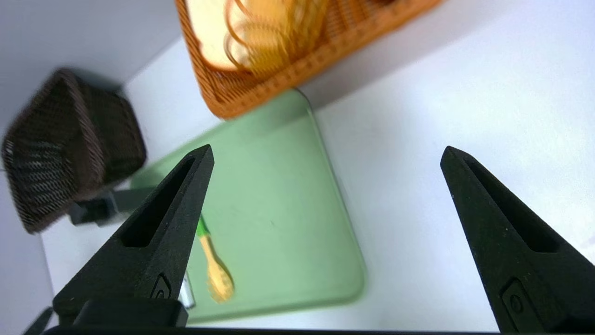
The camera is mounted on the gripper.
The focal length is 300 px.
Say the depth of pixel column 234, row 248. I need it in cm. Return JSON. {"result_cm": 43.2}
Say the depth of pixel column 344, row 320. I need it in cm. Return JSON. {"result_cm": 35.6}
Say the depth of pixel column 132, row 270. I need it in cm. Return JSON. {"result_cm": 6.6}
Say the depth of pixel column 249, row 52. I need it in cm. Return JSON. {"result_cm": 28.7}
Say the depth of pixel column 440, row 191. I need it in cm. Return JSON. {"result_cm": 30.1}
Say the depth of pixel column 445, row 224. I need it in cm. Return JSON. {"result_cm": 29.9}
